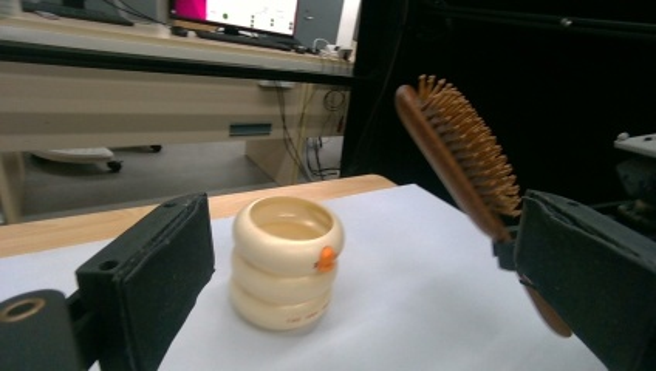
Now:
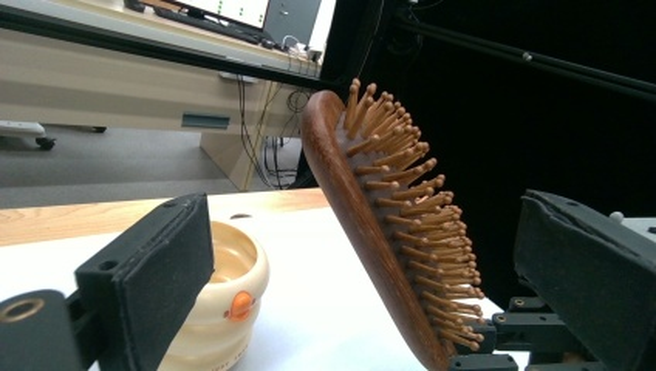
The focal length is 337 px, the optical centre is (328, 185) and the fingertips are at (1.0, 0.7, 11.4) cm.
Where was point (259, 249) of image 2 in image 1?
[333, 217]
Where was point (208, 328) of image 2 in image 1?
[297, 279]
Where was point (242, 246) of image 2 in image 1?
[315, 217]
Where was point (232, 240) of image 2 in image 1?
[306, 212]
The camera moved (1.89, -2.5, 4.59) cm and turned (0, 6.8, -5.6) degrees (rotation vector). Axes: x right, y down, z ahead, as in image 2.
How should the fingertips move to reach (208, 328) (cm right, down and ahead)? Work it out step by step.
Same point in image 1: (297, 279)
Lens distortion: small
Without the rotation = (297, 279) rotated by (0, -6.8, 5.6) degrees = (247, 275)
Parallax in y = 275 - 328 = -53 px
Pixels from centre = 275 - 185 = 90 px
Depth = (focal length * move down - pixels from centre * move ahead) / parallax = (337 * (-2.5) - 90 * 4.59) / (-53) = (-842.5 - 413.1) / (-53) = -1255.6 / (-53) = 23.7 cm
Right of the camera: about -8.6 cm
Down from the camera: about 10.2 cm
From the fingertips = (right, down, depth) - fingertips = (-8.6, 10.2, 23.7) - (1.0, 0.7, 11.4) = (-9.6, 9.5, 12.3) cm
Is that point where the fingertips would close? no
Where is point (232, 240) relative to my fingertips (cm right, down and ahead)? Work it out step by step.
Same point in image 1: (306, 212)
Lens distortion: small
Without the rotation = (306, 212) rotated by (0, -6.8, 5.6) degrees = (263, 208)
Parallax in y = 208 - 240 = -32 px
Pixels from centre = 208 - 185 = 23 px
Depth = (focal length * move down - pixels from centre * move ahead) / parallax = (337 * (-2.5) - 23 * 4.59) / (-32) = (-842.5 - 105.57) / (-32) = -948.07 / (-32) = 29.6 cm
Right of the camera = (x - centre x) * depth / focal length = (232 - 328) * 29.6 / 337 = -8.4 cm
Down from the camera = (y - centre y) * depth / focal length = (240 - 185) * 29.6 / 337 = 4.8 cm
From the fingertips = (right, down, depth) - fingertips = (-8.4, 4.8, 29.6) - (1.0, 0.7, 11.4) = (-9.4, 4.1, 18.2) cm
Is that point where the fingertips would close? no
